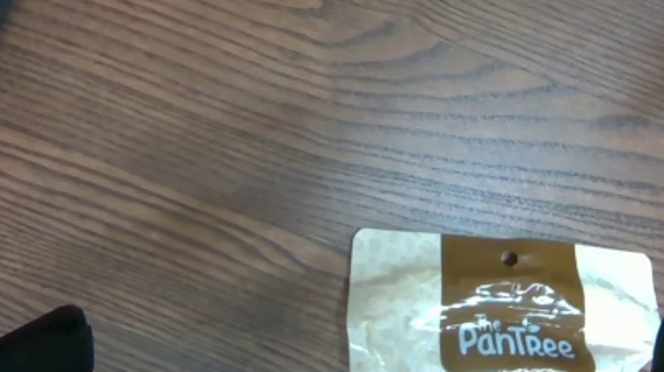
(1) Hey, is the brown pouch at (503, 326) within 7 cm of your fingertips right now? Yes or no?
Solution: No
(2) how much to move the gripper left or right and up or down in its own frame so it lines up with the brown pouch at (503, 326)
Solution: 6.5 cm to the right / 11.0 cm down
